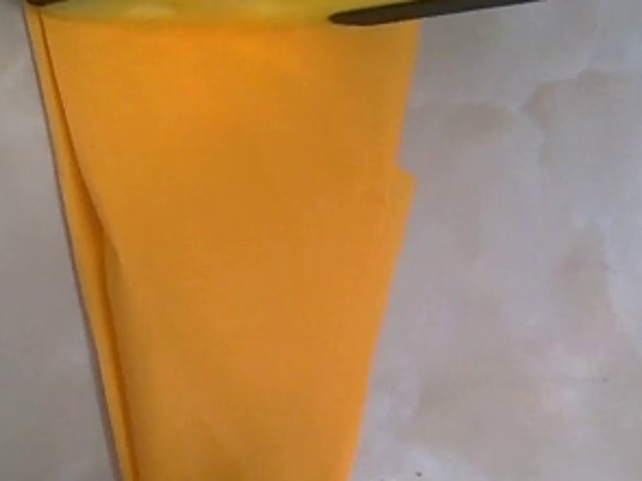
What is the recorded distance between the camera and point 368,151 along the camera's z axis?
0.11 m

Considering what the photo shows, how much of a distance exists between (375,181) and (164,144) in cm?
2.8

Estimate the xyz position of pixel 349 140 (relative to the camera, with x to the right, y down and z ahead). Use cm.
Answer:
(0.3, -1.3, 11.1)

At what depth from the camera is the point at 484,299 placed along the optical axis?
11.7 centimetres

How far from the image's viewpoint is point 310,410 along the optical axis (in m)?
0.10

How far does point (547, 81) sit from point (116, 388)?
0.259 ft

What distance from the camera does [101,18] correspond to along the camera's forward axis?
0.10 m

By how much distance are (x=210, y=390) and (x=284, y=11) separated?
4.5 cm

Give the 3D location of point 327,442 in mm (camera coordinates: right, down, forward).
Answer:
(1, 24, 101)

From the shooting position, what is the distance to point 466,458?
0.363 ft

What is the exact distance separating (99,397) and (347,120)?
0.05 meters

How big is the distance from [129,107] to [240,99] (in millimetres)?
14

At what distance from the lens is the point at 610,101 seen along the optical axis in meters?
0.14

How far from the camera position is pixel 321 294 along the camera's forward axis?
10.5 cm

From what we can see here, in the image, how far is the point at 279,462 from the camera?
3.85 inches

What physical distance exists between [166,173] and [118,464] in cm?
3.3

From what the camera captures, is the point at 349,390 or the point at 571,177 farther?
the point at 571,177

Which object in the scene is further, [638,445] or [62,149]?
[638,445]

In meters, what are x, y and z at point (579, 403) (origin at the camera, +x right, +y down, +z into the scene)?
(0.036, 0.023, 0.121)

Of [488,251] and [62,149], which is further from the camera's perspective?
[488,251]

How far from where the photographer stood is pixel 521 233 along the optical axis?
122 millimetres
